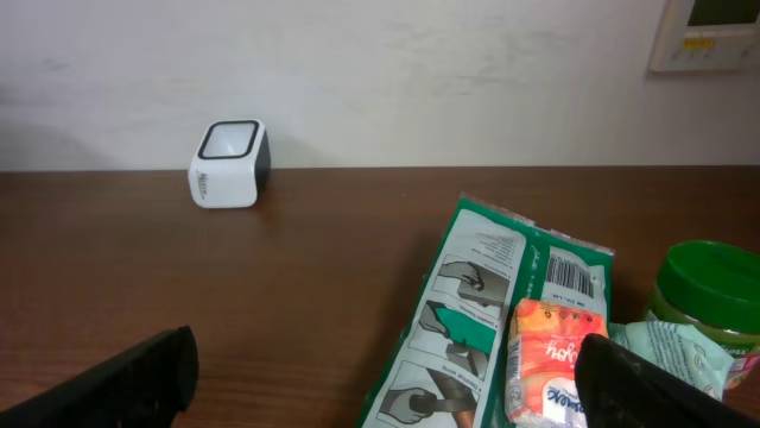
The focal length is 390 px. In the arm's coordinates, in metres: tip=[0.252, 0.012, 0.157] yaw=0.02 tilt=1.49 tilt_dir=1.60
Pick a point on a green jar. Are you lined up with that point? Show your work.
Green jar: pixel (705, 293)
Where the gripper would land, going straight down: below the image
Gap right in the image ≈ 0.194 m
Gap up in the image ≈ 0.114 m
Image right, in the arm's axes = (cos(yaw), sin(yaw)) = (cos(0.02), sin(0.02)) = (1.000, 0.020)
Image up, in the arm's axes = (-sin(yaw), cos(yaw)) = (-0.020, 1.000)
Move = gap right · image right + gap up · image up = 0.194 · (1.000, 0.020) + 0.114 · (-0.020, 1.000) = (0.192, 0.118) m
Target = tip + move = (0.252, 0.012) + (0.192, 0.118) = (0.444, 0.130) m
Distance to move = √(0.192² + 0.118²) = 0.225 m
Lined up (within 0.02 m)? 0.225 ≥ 0.02, so no
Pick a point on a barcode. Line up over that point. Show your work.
Barcode: pixel (568, 275)
Where the gripper would land, going straight down: below the image
Gap right in the image ≈ 0.144 m
Gap up in the image ≈ 0.175 m
Image right, in the arm's axes = (cos(yaw), sin(yaw)) = (cos(0.02), sin(0.02)) = (1.000, 0.020)
Image up, in the arm's axes = (-sin(yaw), cos(yaw)) = (-0.020, 1.000)
Move = gap right · image right + gap up · image up = 0.144 · (1.000, 0.020) + 0.175 · (-0.020, 1.000) = (0.140, 0.178) m
Target = tip + move = (0.252, 0.012) + (0.140, 0.178) = (0.392, 0.190) m
Distance to move = √(0.140² + 0.178²) = 0.226 m
Lined up already (within 0.02 m)? 0.226 ≥ 0.02, so no
